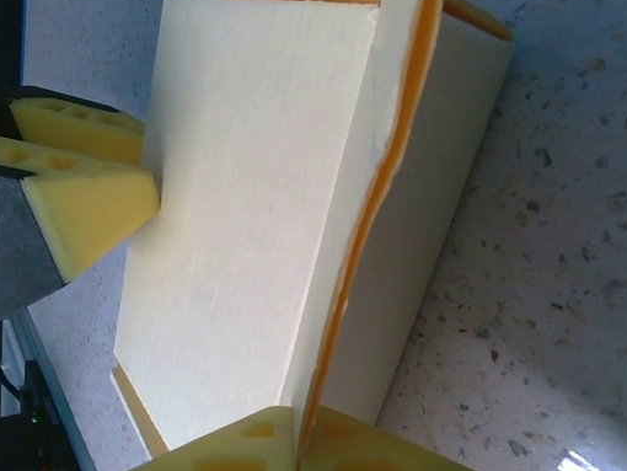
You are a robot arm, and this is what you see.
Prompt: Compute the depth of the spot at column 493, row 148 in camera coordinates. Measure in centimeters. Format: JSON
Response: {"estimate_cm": 11.4}

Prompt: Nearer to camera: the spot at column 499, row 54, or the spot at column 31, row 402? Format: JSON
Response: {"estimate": "spot at column 499, row 54"}

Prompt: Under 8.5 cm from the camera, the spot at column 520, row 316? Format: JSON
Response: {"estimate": false}

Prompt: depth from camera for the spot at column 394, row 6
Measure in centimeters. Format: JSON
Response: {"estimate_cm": 7.7}

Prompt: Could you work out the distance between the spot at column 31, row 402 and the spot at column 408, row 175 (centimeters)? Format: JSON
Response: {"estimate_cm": 52.3}

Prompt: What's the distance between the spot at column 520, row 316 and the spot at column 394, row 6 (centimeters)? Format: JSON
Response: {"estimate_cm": 7.1}

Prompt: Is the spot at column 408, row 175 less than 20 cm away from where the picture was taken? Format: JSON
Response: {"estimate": true}

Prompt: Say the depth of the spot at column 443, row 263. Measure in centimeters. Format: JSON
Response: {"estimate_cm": 12.4}

